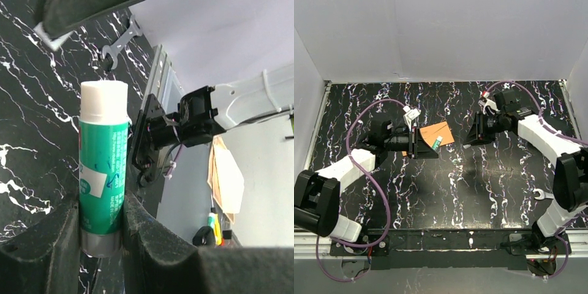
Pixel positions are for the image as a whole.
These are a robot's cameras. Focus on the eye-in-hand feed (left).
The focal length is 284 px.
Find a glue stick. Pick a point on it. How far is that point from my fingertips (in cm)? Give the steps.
Where the fingertips would meet: at (100, 193), depth ≈ 14.9 cm
Glue stick: at (102, 150), depth ≈ 10.7 cm
Ahead = object depth - fingertip depth = 10.7 - 14.9 = -4.2 cm
Right of the fingertips ≈ 0.1 cm
Down from the fingertips ≈ -2.1 cm
Straight-line distance = √(ahead² + right² + down²) = √((-4.2)² + 0.1² + (-2.1)²) = 4.7 cm
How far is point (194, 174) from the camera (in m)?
0.749
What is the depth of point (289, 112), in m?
0.423
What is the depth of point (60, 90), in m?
0.393
